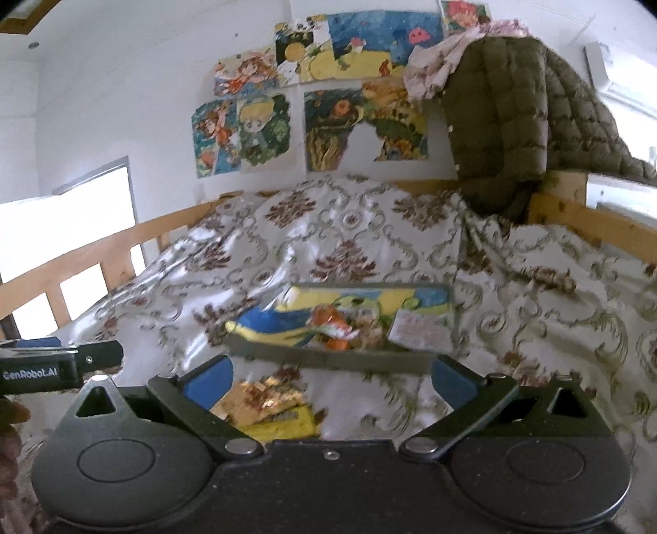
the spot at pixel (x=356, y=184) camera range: 0.96 m
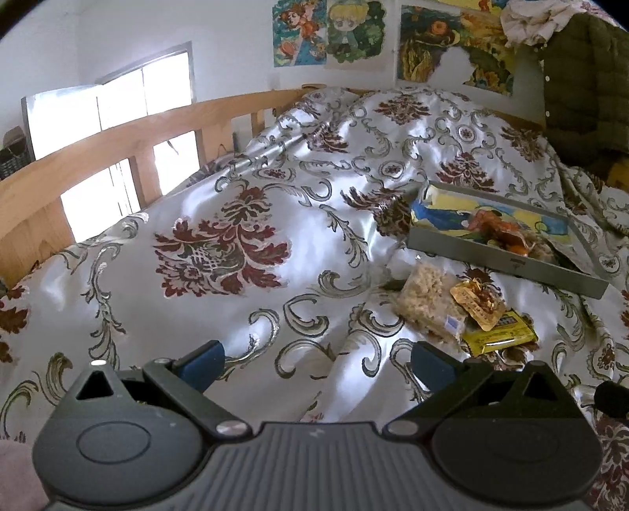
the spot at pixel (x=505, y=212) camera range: 0.51 m
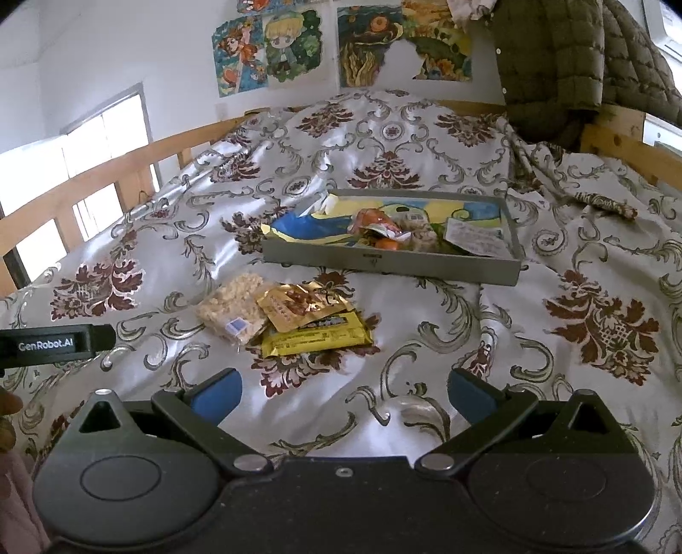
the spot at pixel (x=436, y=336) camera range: 0.31 m
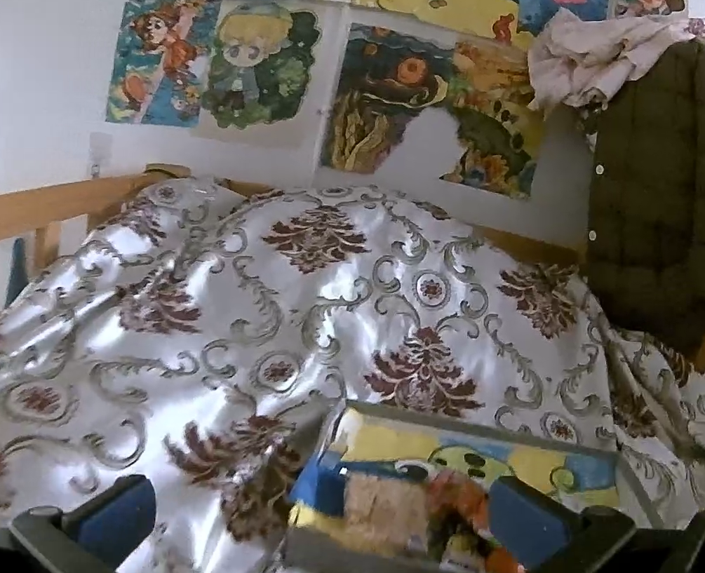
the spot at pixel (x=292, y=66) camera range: 1.16 m
